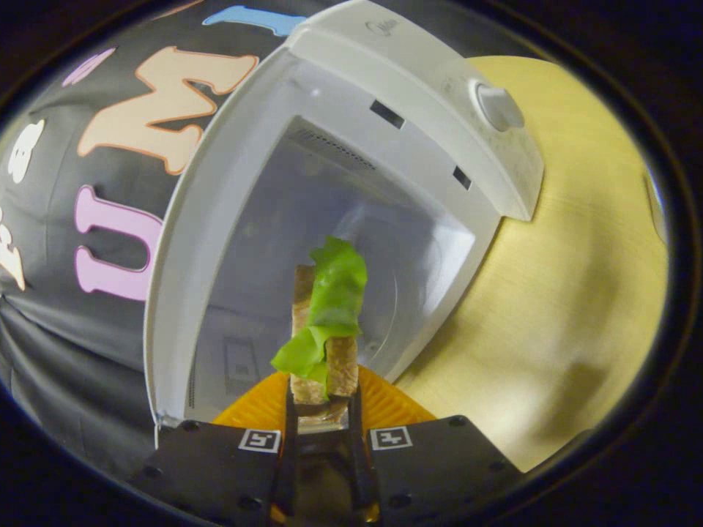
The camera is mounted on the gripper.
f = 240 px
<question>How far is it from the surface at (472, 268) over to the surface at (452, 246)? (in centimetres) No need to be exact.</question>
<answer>Estimated: 3cm.</answer>
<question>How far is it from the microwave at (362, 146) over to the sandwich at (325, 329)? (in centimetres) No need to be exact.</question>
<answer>Estimated: 11cm.</answer>
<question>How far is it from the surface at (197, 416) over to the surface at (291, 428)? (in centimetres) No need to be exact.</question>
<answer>Estimated: 15cm.</answer>
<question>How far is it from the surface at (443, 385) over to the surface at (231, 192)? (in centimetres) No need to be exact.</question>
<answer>Estimated: 25cm.</answer>
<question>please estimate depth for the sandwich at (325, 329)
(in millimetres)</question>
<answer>About 105mm.</answer>
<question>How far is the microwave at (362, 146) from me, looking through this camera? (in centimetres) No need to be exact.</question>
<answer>11cm from the camera.</answer>
